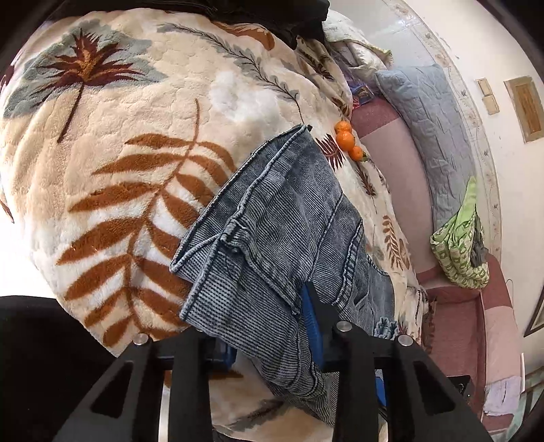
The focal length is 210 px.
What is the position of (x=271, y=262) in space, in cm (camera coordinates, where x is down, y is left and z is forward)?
(1.5, 0.0, 11.0)

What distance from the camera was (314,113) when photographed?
289 mm

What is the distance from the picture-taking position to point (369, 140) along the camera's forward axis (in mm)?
574

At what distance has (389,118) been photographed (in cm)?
52.6

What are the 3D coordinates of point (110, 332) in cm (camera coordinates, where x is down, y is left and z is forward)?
(5.0, 8.2, 7.5)

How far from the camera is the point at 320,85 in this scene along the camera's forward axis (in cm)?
37.0

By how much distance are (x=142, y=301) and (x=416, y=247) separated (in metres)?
0.876

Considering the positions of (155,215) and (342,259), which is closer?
(155,215)

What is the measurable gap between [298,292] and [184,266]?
0.211 feet

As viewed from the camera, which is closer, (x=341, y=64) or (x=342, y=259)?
(x=342, y=259)

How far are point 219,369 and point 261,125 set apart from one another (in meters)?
0.185

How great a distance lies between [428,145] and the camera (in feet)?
1.626

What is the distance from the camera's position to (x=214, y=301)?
0.080 m

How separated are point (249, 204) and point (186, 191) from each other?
3.6 cm

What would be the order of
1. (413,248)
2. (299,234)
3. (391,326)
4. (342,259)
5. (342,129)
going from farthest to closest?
1. (413,248)
2. (342,129)
3. (391,326)
4. (342,259)
5. (299,234)

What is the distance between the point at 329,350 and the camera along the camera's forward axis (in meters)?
0.069

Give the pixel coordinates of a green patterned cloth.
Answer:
[462, 245]

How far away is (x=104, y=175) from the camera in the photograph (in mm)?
80

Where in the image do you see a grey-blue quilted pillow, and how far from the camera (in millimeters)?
[424,129], 475 millimeters
